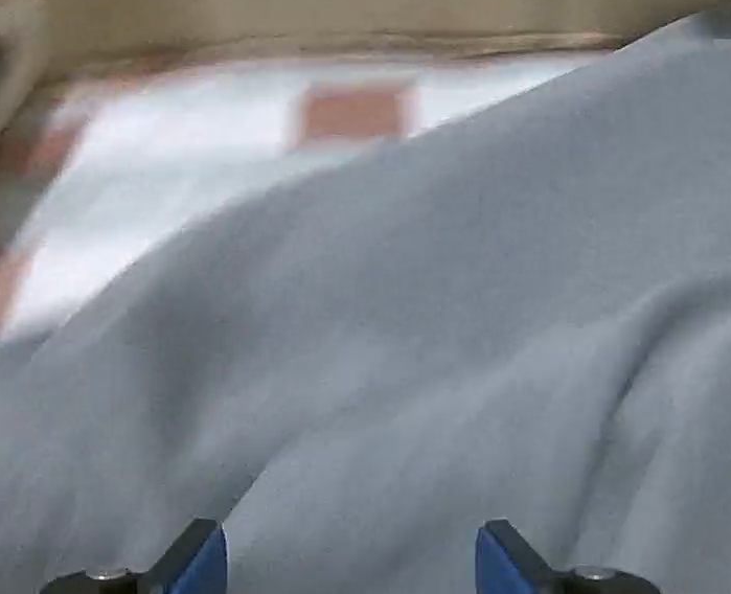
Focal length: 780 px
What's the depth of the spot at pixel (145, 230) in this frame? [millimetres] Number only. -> 391
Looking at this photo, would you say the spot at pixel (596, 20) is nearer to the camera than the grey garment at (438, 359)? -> No.
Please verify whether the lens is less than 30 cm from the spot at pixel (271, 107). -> No.
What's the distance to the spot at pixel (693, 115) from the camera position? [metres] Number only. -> 0.424
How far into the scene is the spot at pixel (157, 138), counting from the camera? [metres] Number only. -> 0.455
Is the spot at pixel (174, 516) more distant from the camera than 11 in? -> No.
